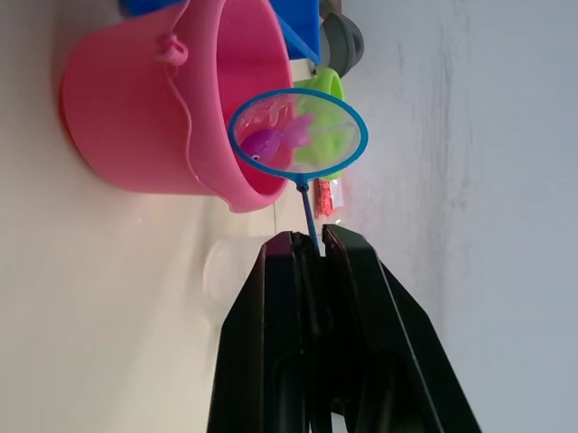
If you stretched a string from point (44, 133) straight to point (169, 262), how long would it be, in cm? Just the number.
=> 12.3
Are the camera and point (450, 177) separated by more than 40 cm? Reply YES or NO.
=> YES
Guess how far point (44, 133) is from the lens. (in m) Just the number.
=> 0.167
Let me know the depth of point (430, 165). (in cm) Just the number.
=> 79.0
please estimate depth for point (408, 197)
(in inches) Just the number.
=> 31.9
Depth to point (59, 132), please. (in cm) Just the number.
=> 17.4
